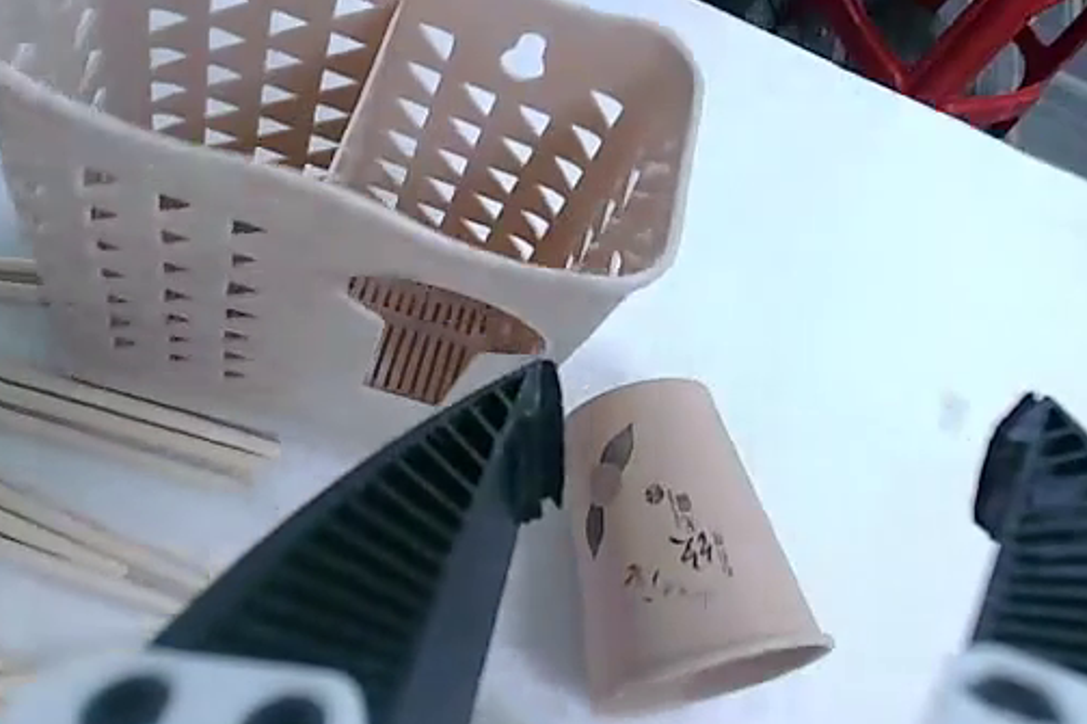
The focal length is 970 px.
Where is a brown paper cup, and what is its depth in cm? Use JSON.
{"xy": [692, 606], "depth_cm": 26.2}
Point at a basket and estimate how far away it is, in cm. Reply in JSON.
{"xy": [310, 148], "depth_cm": 32.8}
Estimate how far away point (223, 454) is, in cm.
31.1
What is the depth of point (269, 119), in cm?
31.8
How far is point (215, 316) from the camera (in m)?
0.264
